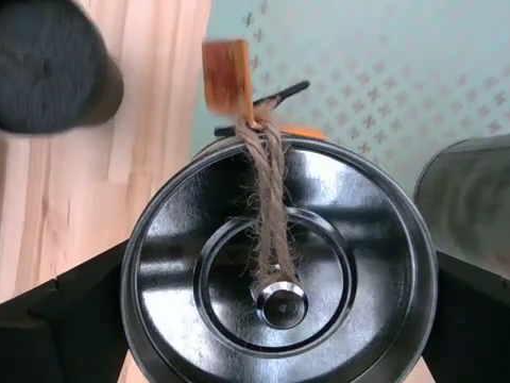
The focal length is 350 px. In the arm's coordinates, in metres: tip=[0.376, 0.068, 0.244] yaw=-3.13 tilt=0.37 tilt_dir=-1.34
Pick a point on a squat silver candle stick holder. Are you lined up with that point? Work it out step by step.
Squat silver candle stick holder: pixel (282, 307)
Where the gripper would land: (270, 254)
Gap right in the image ≈ 0.002 m
Gap up in the image ≈ -0.007 m
Image right, in the arm's axes = (cos(yaw), sin(yaw)) = (cos(-3.13), sin(-3.13)) = (-1.000, -0.012)
Image up, in the arm's axes = (-sin(yaw), cos(yaw)) = (0.012, -1.000)
Move = gap right × image right + gap up × image up = 0.002 × (-1.000, -0.012) + (-0.007) × (0.012, -1.000) = (-0.002, 0.007) m
New position = tip + move = (0.376, 0.068) + (-0.002, 0.007) = (0.374, 0.075) m
Distance to move = √((-0.002)² + 0.007²) = 0.007 m
Lined up (within 0.02 m)? 0.007 < 0.02, so yes
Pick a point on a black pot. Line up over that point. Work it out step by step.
Black pot: pixel (35, 64)
Where the gripper would land: (270, 254)
Gap right in the image ≈ -0.184 m
Gap up in the image ≈ 0.125 m
Image right, in the arm's axes = (cos(yaw), sin(yaw)) = (cos(-3.13), sin(-3.13)) = (-1.000, -0.012)
Image up, in the arm's axes = (-sin(yaw), cos(yaw)) = (0.012, -1.000)
Move = gap right × image right + gap up × image up = -0.184 × (-1.000, -0.012) + 0.125 × (0.012, -1.000) = (0.185, -0.123) m
New position = tip + move = (0.376, 0.068) + (0.185, -0.123) = (0.561, -0.055) m
Distance to move = √(0.185² + (-0.123)²) = 0.222 m
Already lined up (within 0.02 m)? 0.222 ≥ 0.02, so no
